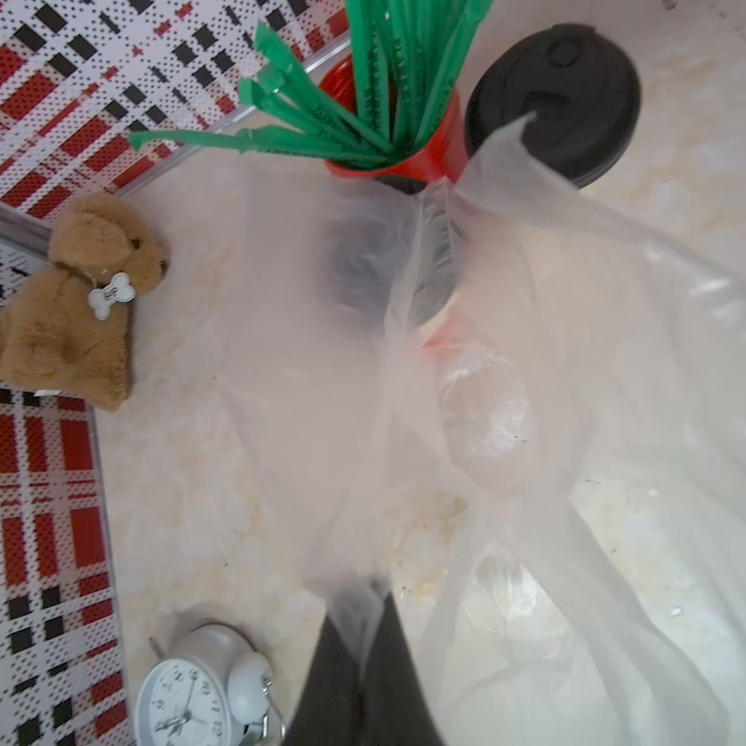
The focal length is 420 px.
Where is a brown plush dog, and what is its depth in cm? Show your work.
Location: (64, 309)
Endpoints: (47, 389), (105, 195)
Span in the image = sqrt((105 - 47)**2 + (389 - 195)**2) = 202 px
Actual span ~ 20.7 cm
Depth = focal length * actual span / span in the image = 420 * 20.7 / 202 = 43.0 cm
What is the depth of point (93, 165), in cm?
57.1
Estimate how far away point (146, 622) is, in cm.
45.9
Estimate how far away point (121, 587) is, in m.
0.48
